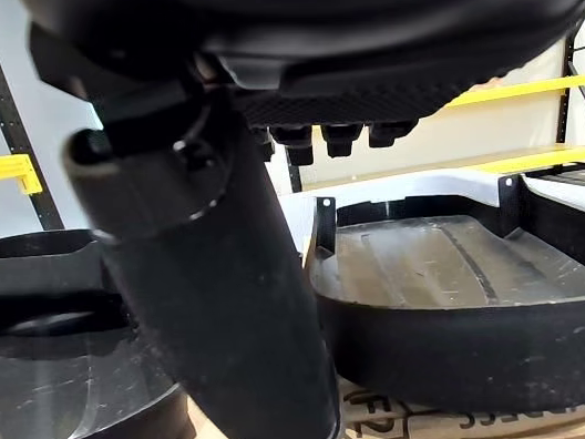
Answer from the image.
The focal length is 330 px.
Of the surface at 248,52 and the surface at 375,339, which lies nearer to the camera?
Answer: surface at 248,52
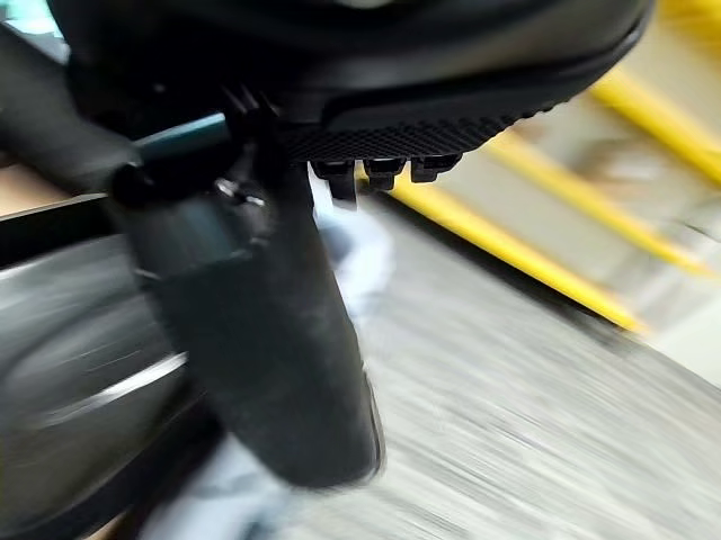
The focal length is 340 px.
Of the surface at 88,159 and the surface at 542,425, which lies nearer to the camera?
Answer: surface at 88,159
